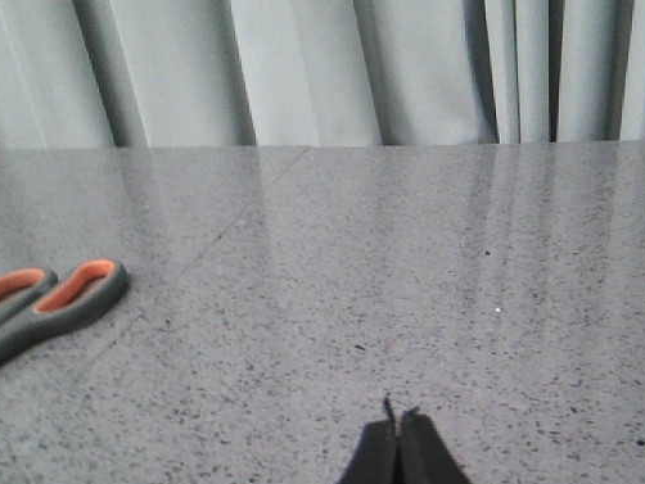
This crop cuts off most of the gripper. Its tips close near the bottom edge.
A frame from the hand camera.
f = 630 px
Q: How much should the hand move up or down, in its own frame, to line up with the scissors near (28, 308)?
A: 4.9 centimeters down
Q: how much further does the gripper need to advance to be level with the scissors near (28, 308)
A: 20.5 centimeters
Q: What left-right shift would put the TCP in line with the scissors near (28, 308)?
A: 18.7 centimeters left
